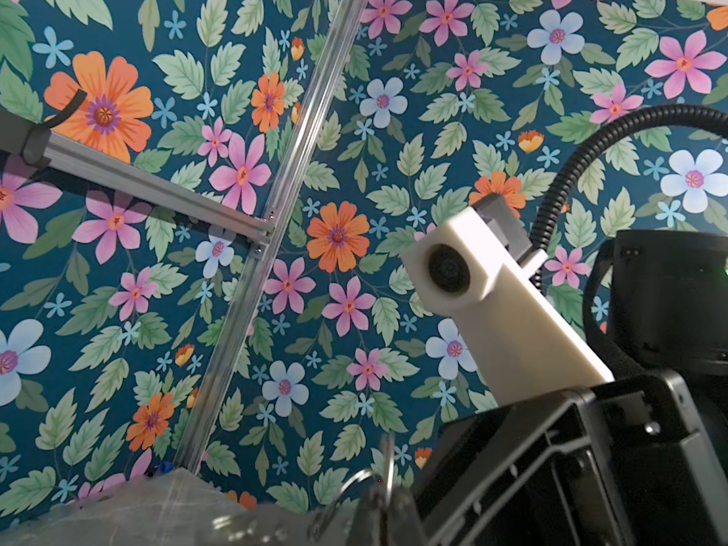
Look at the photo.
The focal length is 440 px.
1. Does the point at <643, 280> or the point at <624, 217> sit farther from the camera?
The point at <624, 217>.
2. How far does the camera sit from the point at <705, 453>? Answer in cm.
13.0 centimeters.
3. Kindly provide the distance between the point at <58, 420> and the point at <214, 469>. Answer in cm.
31.5 centimeters.
4. Which is nearer to us in this shot, the point at <333, 457> or the point at <717, 470>?
The point at <717, 470>.
5. Determine whether the point at <58, 420> is positioned farther from the camera than the point at <214, 469>.
No.
